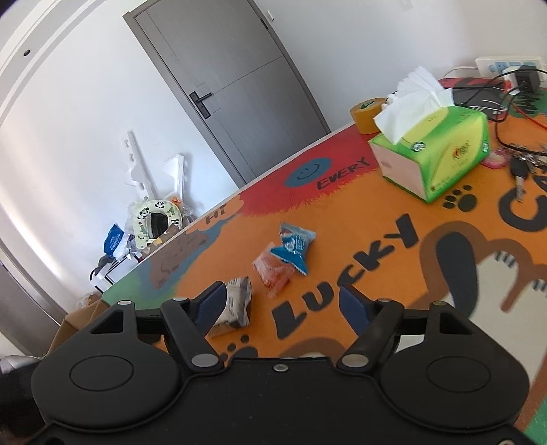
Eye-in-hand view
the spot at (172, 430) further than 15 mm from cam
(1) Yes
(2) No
1
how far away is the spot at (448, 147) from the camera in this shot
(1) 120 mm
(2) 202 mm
2
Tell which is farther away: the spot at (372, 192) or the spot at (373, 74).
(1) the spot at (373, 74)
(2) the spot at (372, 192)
1
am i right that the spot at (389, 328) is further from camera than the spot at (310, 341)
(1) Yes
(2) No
2
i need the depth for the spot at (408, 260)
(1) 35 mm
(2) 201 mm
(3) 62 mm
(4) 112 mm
2
